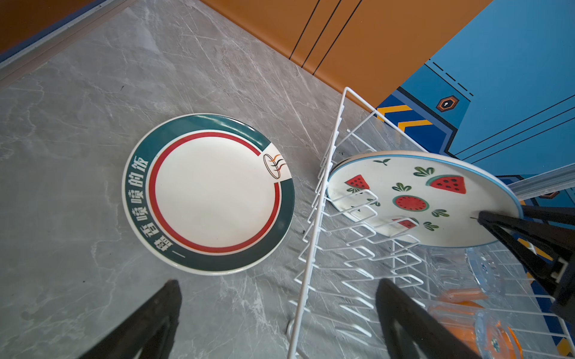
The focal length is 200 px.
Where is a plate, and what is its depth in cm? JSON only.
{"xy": [208, 195], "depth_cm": 25.6}
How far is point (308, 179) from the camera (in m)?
0.354
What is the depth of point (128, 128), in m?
0.257
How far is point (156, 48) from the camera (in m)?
0.328
